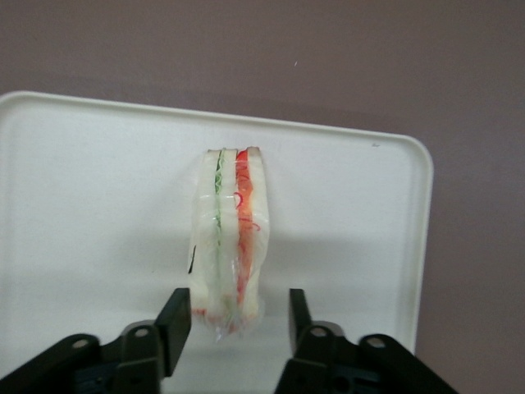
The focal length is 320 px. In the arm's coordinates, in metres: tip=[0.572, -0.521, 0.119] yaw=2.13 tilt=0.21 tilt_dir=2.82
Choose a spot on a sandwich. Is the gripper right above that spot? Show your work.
Sandwich: pixel (230, 238)
Going straight down, the gripper lands at: (234, 279)
Offset right in the image ≈ -0.002 m
Offset up in the image ≈ 0.026 m
Image right, in the arm's axes = (cos(yaw), sin(yaw)) = (cos(2.13), sin(2.13)) = (-0.531, 0.848)
Image up, in the arm's axes = (-sin(yaw), cos(yaw)) = (-0.848, -0.531)
Move = offset right * image right + offset up * image up = -0.002 * (-0.531, 0.848) + 0.026 * (-0.848, -0.531) = (-0.021, -0.016) m
Target = tip + move = (0.572, -0.521) + (-0.021, -0.016) = (0.551, -0.537) m
Length of the move = sqrt((-0.021)^2 + (-0.016)^2) = 0.026 m
Lined up (within 0.02 m)? 0.026 >= 0.02, so no
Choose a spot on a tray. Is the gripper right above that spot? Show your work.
Tray: pixel (98, 205)
Going straight down, the gripper lands at: (234, 279)
Offset right in the image ≈ -0.105 m
Offset up in the image ≈ 0.047 m
Image right, in the arm's axes = (cos(yaw), sin(yaw)) = (cos(2.13), sin(2.13)) = (-0.531, 0.848)
Image up, in the arm's axes = (-sin(yaw), cos(yaw)) = (-0.848, -0.531)
Move = offset right * image right + offset up * image up = -0.105 * (-0.531, 0.848) + 0.047 * (-0.848, -0.531) = (0.016, -0.114) m
Target = tip + move = (0.572, -0.521) + (0.016, -0.114) = (0.588, -0.635) m
Length of the move = sqrt(0.016^2 + (-0.114)^2) = 0.115 m
Lined up (within 0.02 m)? 0.115 >= 0.02, so no
